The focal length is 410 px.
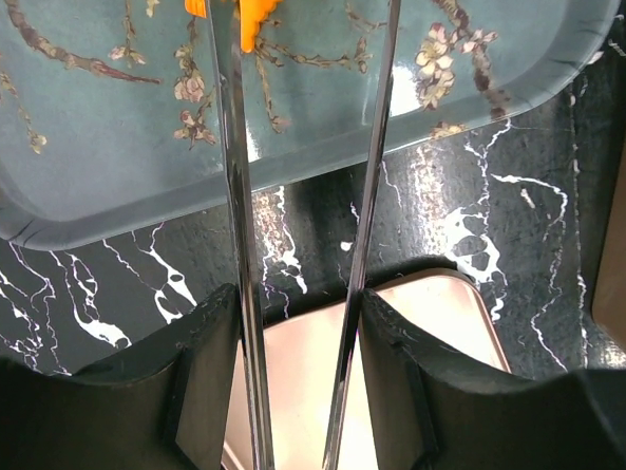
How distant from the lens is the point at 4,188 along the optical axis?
21.4 cm

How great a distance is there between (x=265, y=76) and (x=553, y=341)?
8.02 inches

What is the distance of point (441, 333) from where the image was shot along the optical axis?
0.740ft

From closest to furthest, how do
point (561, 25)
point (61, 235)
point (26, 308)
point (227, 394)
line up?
1. point (227, 394)
2. point (561, 25)
3. point (61, 235)
4. point (26, 308)

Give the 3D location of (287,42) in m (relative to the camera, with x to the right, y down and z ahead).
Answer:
(-0.011, -0.083, 0.179)

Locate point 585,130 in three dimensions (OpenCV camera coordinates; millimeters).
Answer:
(123, -47, 187)

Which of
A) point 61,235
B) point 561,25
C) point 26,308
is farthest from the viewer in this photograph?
point 26,308

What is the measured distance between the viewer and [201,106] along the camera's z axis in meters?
0.192

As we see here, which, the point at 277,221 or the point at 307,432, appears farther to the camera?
the point at 307,432

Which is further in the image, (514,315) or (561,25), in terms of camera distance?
(514,315)

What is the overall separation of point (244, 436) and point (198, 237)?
138 millimetres

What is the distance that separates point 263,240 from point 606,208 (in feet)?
0.554

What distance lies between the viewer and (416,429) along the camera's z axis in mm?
72

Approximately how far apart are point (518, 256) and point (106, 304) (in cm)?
23.1

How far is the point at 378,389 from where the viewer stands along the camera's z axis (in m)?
0.108

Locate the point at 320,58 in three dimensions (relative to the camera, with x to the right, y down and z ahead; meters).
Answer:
(0.003, -0.077, 0.181)

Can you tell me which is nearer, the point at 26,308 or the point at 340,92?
the point at 340,92

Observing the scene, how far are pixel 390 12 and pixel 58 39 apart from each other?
14.9 cm

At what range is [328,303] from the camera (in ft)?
0.744

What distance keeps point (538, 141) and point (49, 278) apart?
272mm

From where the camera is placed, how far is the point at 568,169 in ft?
0.633

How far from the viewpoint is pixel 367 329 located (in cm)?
12.7

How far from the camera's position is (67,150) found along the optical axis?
8.06 inches
